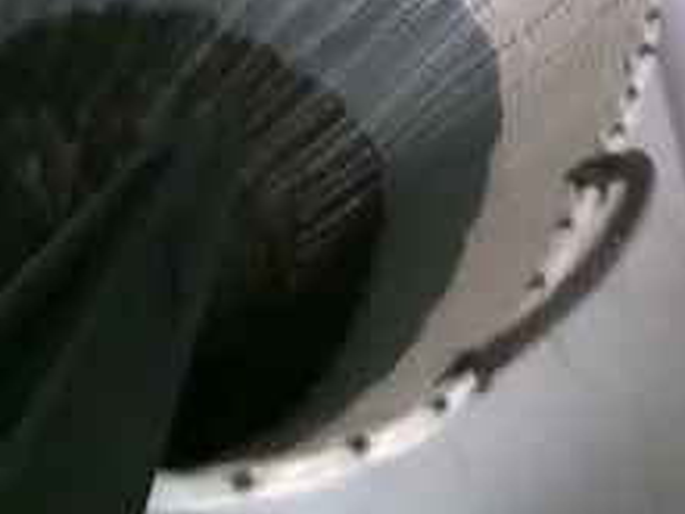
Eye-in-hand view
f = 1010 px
(1) Which is nearer to us in this shot, pixel (484,443) or pixel (316,129)? Answer in a sentence.
Solution: Pixel (316,129) is closer.
(2) Let me know the depth of pixel (552,428). I need it in meters. Round it. Answer in a sentence.
Solution: It's about 1.01 meters away.
(3) camera to pixel (396,210) distance pls
I need it in meters. Round it. Answer in a sentence.
Solution: I'd say 0.77 meters.
(4) If I'm looking through this camera, how far away is pixel (278,160)? I need it in meters. Round it. Answer in a sentence.
Solution: I'd say 0.85 meters.
(5) I'd like the distance from the camera to pixel (449,266). I need it in meters. Round it. Answer in a sentence.
Solution: Pixel (449,266) sits about 0.61 meters away.
(6) Say whether pixel (608,23) is located less than 0.3 meters from the camera that shot this.
Solution: Nope
(7) how far pixel (449,266) from pixel (484,443)
I need it in meters. Round it. Answer in a sentence.
Solution: I'd say 0.40 meters.
